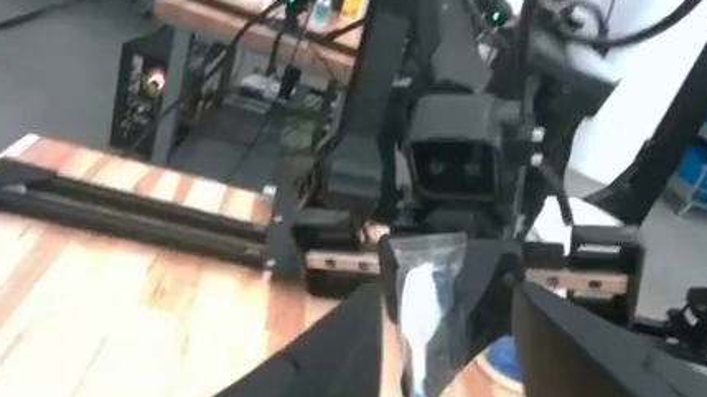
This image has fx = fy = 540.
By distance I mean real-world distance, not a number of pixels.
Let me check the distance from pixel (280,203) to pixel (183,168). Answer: 1.48 metres
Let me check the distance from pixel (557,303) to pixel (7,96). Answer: 3.11 metres
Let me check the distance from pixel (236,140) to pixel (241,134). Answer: 0.08 metres
